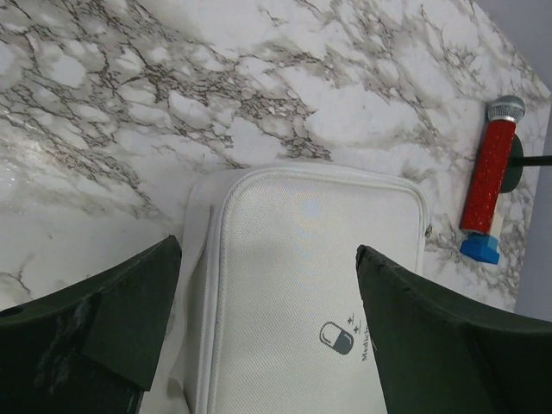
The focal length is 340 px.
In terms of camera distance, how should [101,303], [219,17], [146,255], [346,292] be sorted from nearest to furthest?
[101,303]
[146,255]
[346,292]
[219,17]

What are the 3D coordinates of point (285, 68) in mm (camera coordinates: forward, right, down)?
(336, 7, -142)

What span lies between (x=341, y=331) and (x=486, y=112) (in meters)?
0.494

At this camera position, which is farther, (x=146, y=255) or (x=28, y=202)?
(x=28, y=202)

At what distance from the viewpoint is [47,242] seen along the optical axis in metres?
0.238

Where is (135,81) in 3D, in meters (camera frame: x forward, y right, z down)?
(0.262, -0.111, -0.101)

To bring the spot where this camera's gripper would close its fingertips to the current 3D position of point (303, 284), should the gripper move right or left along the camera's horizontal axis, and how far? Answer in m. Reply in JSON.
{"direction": "right", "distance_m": 0.024}

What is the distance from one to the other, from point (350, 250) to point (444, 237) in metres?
0.317

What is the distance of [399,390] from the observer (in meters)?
0.098

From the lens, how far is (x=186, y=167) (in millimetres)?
289

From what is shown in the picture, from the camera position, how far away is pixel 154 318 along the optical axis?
12.3 cm

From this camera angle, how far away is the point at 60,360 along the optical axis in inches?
2.78

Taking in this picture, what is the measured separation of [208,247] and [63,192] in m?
0.115

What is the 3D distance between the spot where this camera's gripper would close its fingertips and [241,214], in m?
0.075

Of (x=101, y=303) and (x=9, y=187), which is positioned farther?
(x=9, y=187)

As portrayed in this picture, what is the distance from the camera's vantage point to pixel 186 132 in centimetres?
28.7

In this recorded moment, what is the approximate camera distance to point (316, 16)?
35.3cm

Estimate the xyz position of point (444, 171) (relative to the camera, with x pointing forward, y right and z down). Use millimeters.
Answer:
(501, 248, -60)

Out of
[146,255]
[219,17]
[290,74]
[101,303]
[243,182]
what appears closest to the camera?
[101,303]

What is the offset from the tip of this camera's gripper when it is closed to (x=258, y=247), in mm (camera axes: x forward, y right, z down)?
(74, -7, 5)

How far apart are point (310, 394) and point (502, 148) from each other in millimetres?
484

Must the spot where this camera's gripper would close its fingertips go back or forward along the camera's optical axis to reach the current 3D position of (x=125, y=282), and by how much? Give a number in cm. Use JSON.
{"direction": "back", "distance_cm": 4.9}

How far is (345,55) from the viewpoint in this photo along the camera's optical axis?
37.9 cm

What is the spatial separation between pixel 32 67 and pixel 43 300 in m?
0.215

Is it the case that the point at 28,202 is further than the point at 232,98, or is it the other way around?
the point at 232,98

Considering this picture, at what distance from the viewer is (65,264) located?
0.245 m

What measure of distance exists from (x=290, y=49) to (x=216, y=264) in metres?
0.237
